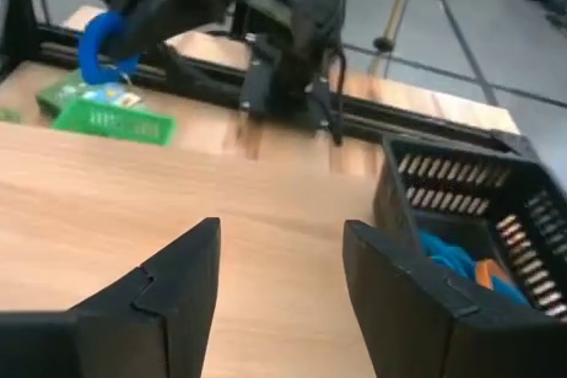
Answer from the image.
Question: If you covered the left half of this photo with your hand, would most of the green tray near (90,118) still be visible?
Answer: No

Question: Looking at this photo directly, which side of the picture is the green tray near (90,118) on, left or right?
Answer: Left

